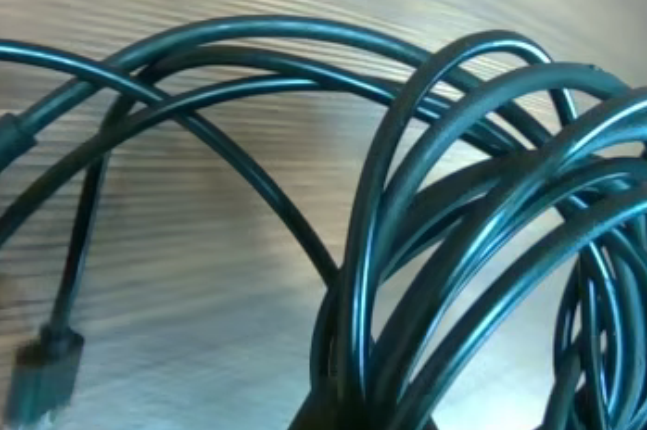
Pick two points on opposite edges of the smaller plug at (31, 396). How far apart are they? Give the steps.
Actual size: about 1.3 cm
Edge pixels: (10, 392), (68, 403)
Apparent size = sqrt((68 - 10)^2 + (403 - 392)^2) = 59 px
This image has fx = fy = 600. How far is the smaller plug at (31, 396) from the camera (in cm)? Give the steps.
Distance from the camera = focal length * actual size / apparent size = 600 * 1.3 / 59 = 13.2 cm
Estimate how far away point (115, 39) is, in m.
0.14
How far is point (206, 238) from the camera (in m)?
0.16
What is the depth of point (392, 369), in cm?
8.1
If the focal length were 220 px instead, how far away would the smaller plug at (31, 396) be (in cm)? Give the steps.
Distance from the camera = focal length * actual size / apparent size = 220 * 1.3 / 59 = 4.8 cm
